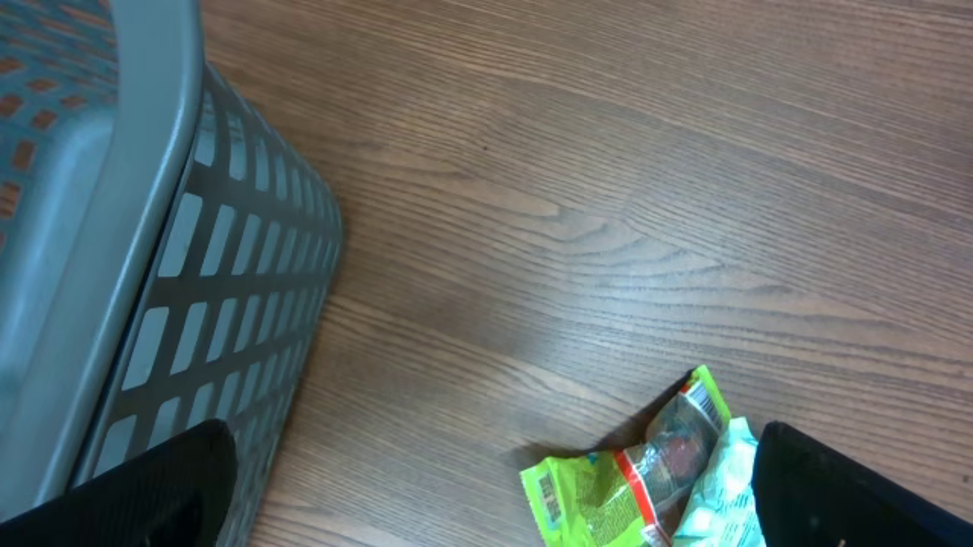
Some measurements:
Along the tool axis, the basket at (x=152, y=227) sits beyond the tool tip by 3 cm.
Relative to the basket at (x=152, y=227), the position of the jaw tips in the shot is lower.
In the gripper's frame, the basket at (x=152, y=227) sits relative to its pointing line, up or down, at 3 cm up.
